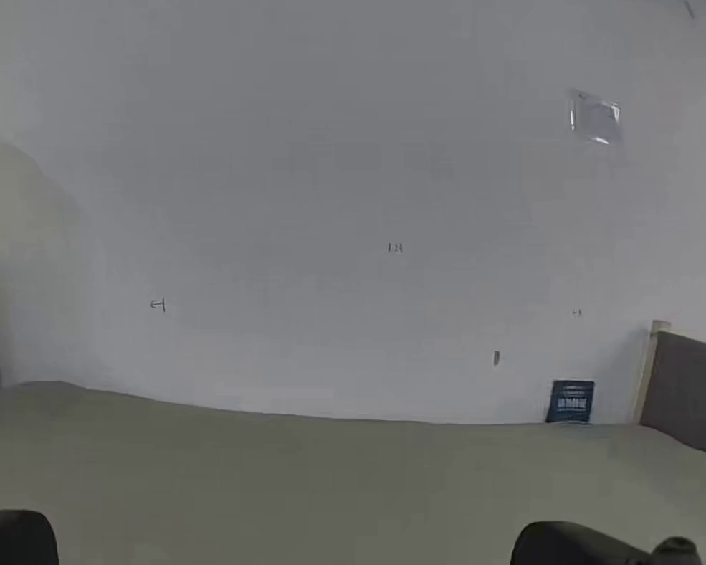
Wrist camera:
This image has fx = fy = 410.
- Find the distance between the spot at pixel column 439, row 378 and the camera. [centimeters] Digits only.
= 112.4
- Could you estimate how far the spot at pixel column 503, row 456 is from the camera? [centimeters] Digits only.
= 85.8
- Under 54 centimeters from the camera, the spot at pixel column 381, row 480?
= No.
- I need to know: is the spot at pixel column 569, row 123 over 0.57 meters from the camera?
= Yes.
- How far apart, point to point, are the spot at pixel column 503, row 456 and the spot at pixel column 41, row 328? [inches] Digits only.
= 52.9
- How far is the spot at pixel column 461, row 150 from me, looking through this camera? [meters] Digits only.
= 1.100
